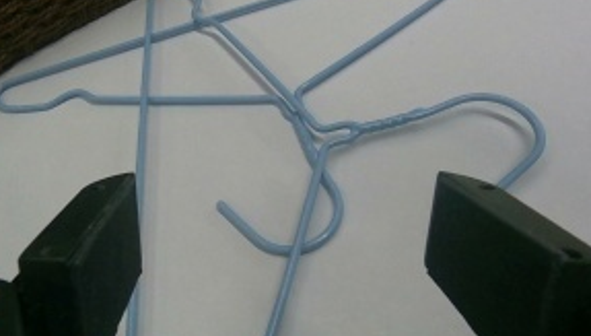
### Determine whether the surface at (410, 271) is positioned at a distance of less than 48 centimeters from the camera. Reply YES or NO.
YES

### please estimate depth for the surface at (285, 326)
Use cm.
~18.6 centimeters

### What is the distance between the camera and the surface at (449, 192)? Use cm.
~9.7 centimeters

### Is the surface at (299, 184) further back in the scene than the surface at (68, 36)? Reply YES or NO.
NO

